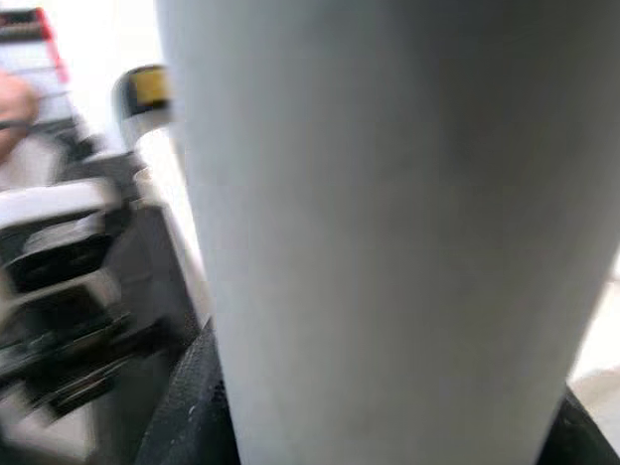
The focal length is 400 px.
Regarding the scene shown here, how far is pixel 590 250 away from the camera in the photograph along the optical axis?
0.054 m

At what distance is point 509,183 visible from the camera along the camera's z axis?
47mm

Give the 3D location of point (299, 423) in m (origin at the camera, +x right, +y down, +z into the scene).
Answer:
(-0.002, 0.030, 0.063)

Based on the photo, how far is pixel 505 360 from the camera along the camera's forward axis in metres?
0.058

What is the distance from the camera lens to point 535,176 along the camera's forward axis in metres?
0.046

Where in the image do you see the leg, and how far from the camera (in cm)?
[391, 234], 5.0 cm

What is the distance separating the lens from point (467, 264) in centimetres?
5.1

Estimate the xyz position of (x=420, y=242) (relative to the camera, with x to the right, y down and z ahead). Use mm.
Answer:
(14, 1, 50)

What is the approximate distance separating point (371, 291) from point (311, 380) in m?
0.018

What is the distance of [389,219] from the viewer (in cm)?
4.9

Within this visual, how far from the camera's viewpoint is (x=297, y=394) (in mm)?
62

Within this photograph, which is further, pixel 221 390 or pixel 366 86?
pixel 221 390

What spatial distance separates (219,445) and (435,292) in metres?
0.039

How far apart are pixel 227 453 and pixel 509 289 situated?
0.156 ft

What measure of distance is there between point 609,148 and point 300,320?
0.144 ft

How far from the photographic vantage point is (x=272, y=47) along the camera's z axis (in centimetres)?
4.5
